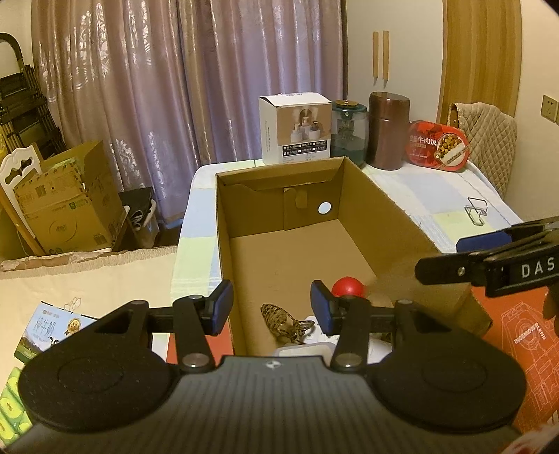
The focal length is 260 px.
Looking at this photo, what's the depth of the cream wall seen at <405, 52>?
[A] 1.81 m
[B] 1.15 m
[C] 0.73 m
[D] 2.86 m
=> C
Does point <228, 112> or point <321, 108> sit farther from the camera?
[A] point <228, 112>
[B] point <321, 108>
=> A
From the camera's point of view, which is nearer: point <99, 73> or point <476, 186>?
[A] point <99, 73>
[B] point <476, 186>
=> B
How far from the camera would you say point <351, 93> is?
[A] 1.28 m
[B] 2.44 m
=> A
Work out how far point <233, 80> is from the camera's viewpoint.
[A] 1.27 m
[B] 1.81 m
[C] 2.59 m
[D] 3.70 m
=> A
